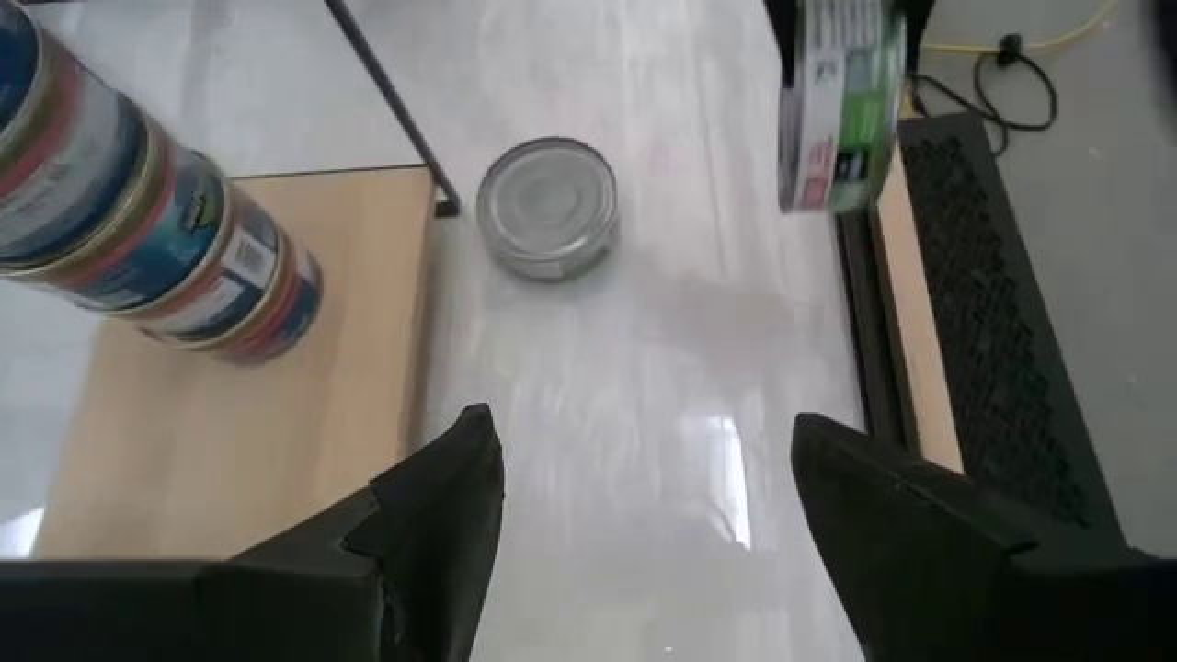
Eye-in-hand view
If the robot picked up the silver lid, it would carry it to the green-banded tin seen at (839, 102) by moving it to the right in the frame.
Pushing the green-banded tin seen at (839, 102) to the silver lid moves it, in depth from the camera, farther
